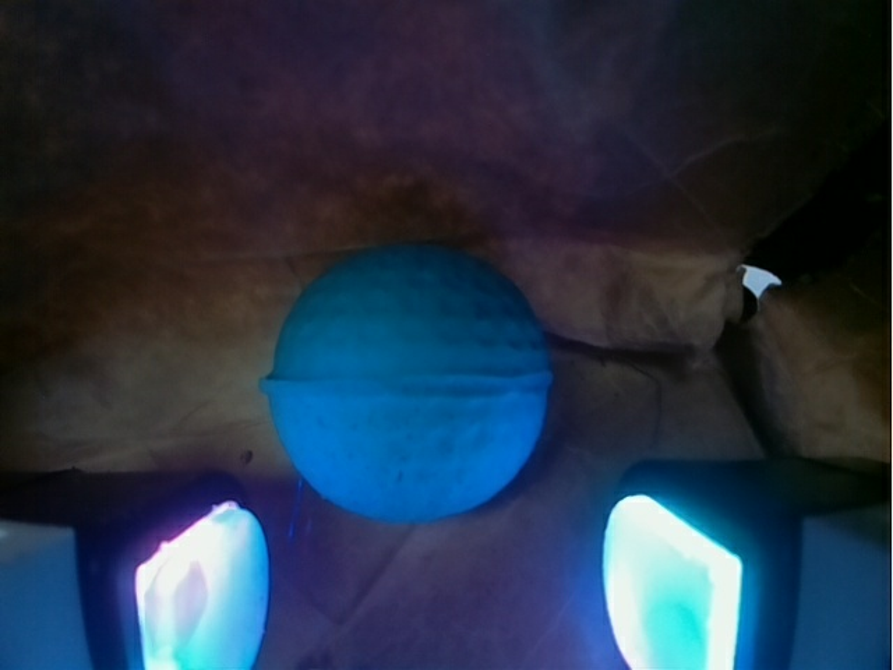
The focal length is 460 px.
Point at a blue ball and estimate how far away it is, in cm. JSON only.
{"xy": [405, 378], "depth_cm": 5.7}
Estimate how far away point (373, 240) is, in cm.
7.4
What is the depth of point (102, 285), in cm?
7.5
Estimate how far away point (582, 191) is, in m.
0.062
